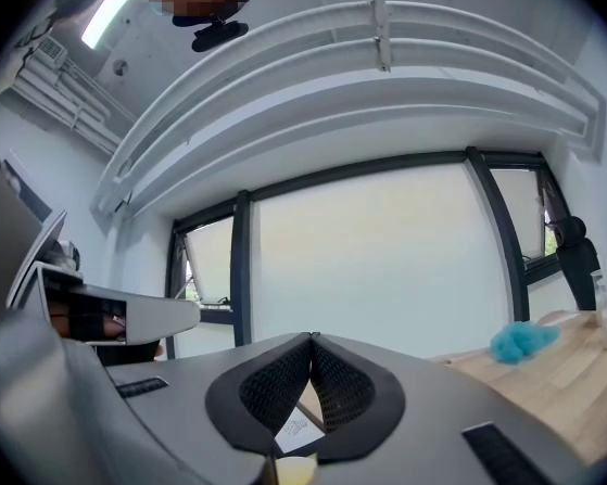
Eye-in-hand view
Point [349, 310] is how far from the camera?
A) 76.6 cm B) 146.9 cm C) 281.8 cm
A
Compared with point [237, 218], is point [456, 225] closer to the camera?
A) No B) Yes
B
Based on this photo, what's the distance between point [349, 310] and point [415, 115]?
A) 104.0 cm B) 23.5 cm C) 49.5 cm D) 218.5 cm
A
